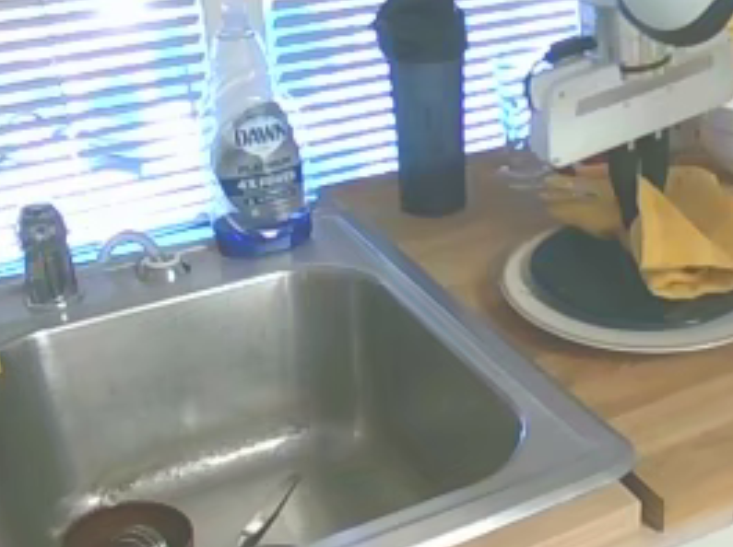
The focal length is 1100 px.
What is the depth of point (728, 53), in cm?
93.7
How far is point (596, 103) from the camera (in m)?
0.896
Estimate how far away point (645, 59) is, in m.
0.871
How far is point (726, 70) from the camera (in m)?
0.947
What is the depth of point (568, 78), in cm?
87.1
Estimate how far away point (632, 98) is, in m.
0.909
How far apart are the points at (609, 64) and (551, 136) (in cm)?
7.4
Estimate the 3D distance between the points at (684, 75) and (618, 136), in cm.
7.8
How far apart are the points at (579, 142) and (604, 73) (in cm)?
6.0
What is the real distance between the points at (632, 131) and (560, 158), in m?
0.071
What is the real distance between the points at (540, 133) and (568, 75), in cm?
5.4
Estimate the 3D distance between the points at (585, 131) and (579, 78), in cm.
4.7
